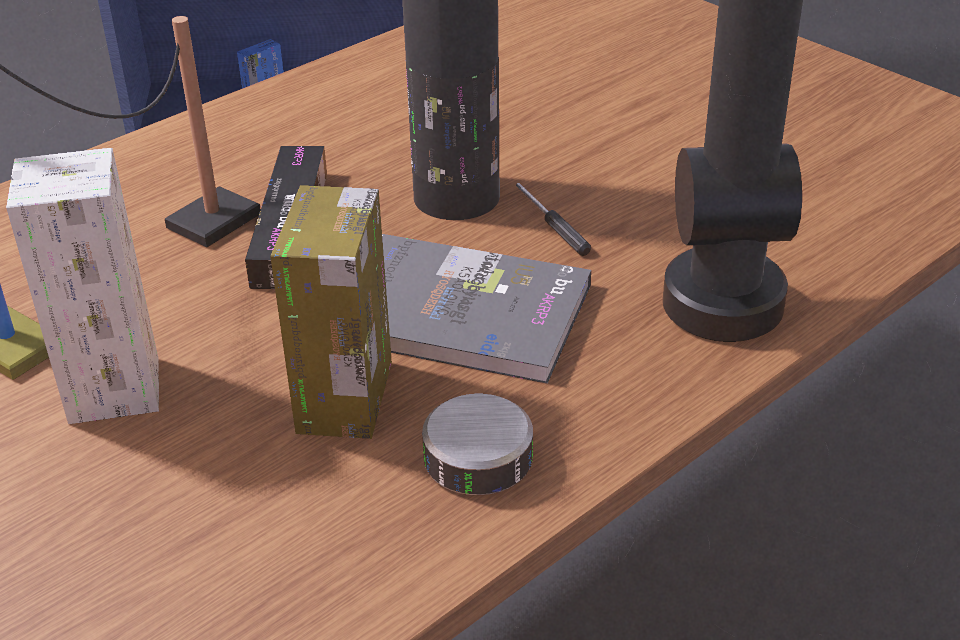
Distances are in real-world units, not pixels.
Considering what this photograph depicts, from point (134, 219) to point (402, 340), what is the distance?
0.356m

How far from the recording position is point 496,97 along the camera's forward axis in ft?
4.016

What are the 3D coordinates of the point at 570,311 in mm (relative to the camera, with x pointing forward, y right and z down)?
(1123, 79, -7)

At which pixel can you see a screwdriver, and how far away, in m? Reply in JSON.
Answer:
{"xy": [560, 226], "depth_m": 1.238}

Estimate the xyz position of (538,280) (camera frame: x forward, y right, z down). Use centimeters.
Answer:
(116.0, 5.3, -3.6)

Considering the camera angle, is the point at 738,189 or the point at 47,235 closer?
the point at 47,235

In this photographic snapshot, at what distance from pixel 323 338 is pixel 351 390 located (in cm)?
5.3

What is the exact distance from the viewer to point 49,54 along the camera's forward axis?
3.267 meters

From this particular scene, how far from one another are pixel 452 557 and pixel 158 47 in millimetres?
1687

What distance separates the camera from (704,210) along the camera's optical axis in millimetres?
1043

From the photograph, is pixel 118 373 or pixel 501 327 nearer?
pixel 118 373

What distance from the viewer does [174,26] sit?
1145 mm

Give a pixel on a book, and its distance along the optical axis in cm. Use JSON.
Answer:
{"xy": [480, 307], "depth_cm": 113.0}

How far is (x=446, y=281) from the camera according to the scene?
1161 mm

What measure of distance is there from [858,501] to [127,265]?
1357 millimetres

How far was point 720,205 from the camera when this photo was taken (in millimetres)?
1042

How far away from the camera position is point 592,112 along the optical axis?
1.445 m

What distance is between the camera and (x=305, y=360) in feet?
3.218
